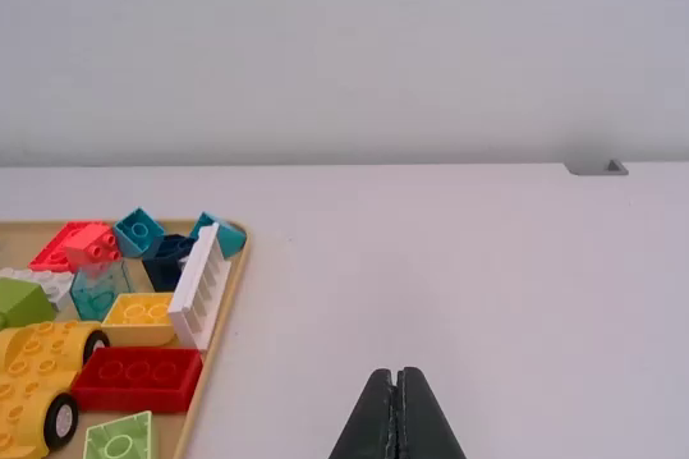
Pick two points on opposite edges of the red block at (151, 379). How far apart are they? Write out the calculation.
Real span ~ 6.8 cm
Endpoints: (77, 377), (197, 381)
Span in the image = sqrt((197 - 77)**2 + (381 - 377)**2) = 120 px
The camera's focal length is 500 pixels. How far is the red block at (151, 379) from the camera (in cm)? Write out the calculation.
Depth = focal length * real span / span in the image = 500 * 6.8 / 120 = 28.3 cm
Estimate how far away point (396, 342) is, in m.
0.344
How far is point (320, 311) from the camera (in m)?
0.367
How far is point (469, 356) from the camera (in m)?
0.334
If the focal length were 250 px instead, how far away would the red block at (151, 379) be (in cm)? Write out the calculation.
Depth = focal length * real span / span in the image = 250 * 6.8 / 120 = 14.2 cm
